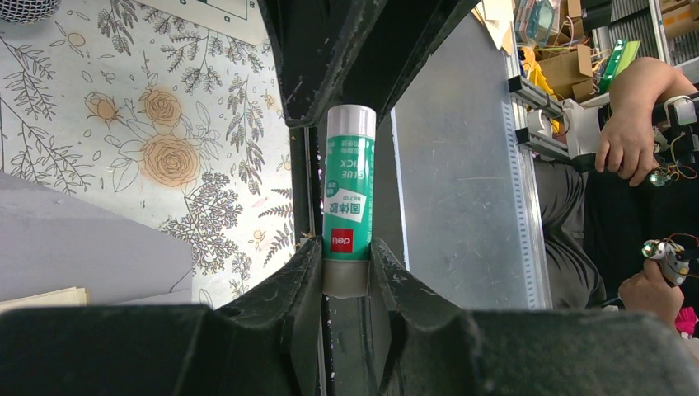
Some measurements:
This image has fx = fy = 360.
Tell me if the point at x=543, y=262 is beyond 60 in from the camera. True or false?
false

Tell me if the stick at pixel x=349, y=194 is beyond 3 in from the camera. True or false?
true

Tell me if the point at x=503, y=235 is beyond 40 in from the camera. True or false?
false

Tell me if the point at x=489, y=341 is beyond 2.3 in from the camera. True or false?
false

Tell me if the point at x=288, y=46 is beyond 2 in from the camera. True or false?
true

Tell me if the point at x=469, y=284 is beyond 30 in from the camera. True or false?
false

